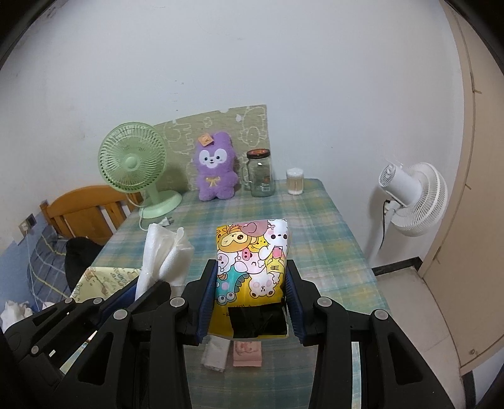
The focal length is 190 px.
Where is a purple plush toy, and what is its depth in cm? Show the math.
Location: (214, 159)
Edge pixels: (196, 168), (233, 164)
Size in the image = √((233 - 196)² + (168 - 164)²) = 37 px
Physical size ≈ 11.9 cm
Depth = focal length · physical size / size in the image = 190 · 11.9 / 37 = 61.1 cm
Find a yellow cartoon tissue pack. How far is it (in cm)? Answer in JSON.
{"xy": [249, 301], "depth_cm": 9.5}
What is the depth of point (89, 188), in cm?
68.1
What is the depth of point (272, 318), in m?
0.088
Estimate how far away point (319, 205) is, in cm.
52.8
